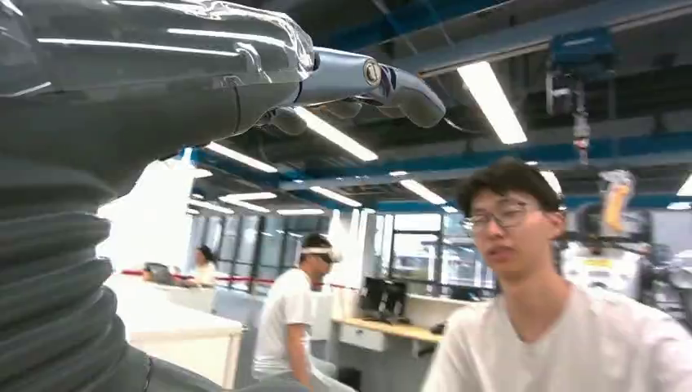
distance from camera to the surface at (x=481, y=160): 3.7m
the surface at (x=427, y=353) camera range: 2.4m
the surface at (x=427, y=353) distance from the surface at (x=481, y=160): 2.1m
